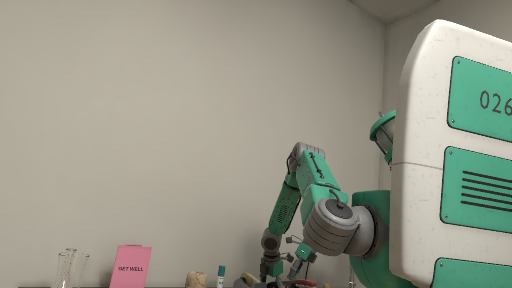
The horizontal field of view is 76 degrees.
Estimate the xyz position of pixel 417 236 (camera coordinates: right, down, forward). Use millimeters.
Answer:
(319, 183, 649)

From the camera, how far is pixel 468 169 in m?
0.693

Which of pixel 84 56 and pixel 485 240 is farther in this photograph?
pixel 84 56

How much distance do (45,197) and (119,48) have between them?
57.1cm

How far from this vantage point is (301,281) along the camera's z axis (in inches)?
55.33

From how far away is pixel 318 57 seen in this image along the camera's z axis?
1.800 meters

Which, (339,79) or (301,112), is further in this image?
(339,79)

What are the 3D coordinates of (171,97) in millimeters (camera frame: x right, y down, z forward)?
(-334, -184, 1298)

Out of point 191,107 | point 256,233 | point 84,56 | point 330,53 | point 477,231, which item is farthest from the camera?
point 330,53

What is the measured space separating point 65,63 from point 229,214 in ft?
2.698

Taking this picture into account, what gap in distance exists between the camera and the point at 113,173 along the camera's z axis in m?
1.145

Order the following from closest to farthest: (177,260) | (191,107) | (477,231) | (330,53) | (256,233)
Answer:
(477,231) < (177,260) < (191,107) < (256,233) < (330,53)

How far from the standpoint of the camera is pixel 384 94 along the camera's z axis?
2075 millimetres

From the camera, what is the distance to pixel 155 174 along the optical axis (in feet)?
4.023

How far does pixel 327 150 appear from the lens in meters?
1.753

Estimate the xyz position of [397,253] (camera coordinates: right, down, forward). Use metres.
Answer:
(0.283, 0.219, 0.656)

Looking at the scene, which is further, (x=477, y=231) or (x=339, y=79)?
(x=339, y=79)

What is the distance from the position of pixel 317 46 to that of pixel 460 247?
1360mm

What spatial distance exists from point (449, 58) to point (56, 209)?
1.166 metres

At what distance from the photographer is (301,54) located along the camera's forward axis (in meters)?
1.730

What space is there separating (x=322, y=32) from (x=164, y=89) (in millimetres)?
1008

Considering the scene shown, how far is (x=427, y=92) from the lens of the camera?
68.7 centimetres

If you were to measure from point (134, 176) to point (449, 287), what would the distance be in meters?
0.993
